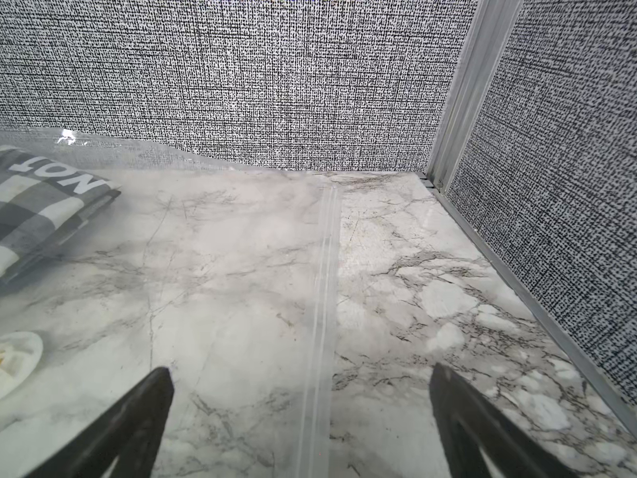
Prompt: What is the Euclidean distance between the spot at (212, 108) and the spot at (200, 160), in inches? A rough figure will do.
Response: Approximately 3 in.

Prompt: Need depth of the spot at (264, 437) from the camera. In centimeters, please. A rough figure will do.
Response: Somewhere near 17 cm.

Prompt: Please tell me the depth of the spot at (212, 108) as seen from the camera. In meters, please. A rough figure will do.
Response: Maybe 0.43 m.

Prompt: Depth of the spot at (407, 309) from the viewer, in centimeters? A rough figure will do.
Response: Looks like 26 cm.

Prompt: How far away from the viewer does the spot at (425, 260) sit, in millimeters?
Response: The depth is 313 mm.

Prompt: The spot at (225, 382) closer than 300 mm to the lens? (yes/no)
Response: Yes

